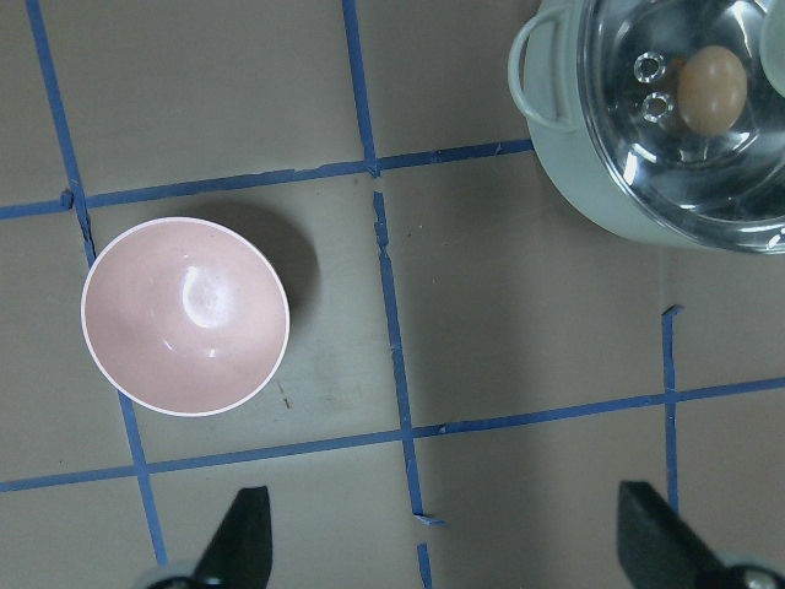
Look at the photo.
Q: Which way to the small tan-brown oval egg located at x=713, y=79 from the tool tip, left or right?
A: Right
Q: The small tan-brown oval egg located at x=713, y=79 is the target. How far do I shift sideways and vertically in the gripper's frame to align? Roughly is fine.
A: Right: 20cm, up: 18cm
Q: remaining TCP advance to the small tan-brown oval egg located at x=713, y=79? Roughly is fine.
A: 25cm
